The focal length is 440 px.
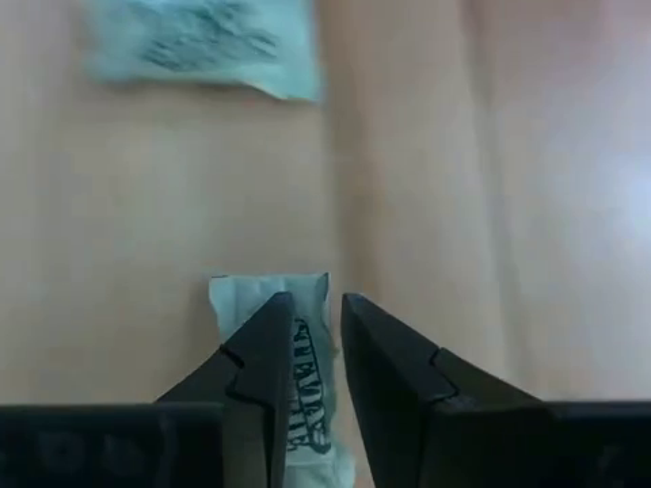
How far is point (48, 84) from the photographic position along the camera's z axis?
10.3 centimetres

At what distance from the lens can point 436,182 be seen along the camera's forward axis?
0.12m

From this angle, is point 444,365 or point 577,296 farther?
point 577,296

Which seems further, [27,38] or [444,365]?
[27,38]

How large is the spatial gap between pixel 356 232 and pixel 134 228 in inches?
2.19

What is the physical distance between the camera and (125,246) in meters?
0.10

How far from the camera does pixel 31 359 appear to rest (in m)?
0.10

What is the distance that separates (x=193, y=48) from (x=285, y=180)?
0.04 metres

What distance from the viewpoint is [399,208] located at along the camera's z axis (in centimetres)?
11.8

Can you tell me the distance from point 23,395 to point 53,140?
62 mm

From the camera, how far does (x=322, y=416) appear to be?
10.8 cm

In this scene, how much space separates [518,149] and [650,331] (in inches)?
2.44

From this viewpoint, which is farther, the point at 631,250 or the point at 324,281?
the point at 631,250

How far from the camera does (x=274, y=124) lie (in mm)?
113

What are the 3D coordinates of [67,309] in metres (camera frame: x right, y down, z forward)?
(-0.062, 0.016, 0.101)

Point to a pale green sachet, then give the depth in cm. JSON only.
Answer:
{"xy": [308, 387], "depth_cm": 10.7}

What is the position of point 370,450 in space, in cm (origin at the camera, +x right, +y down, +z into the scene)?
(0.9, 4.0, 8.6)

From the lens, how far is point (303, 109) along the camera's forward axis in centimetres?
11.5
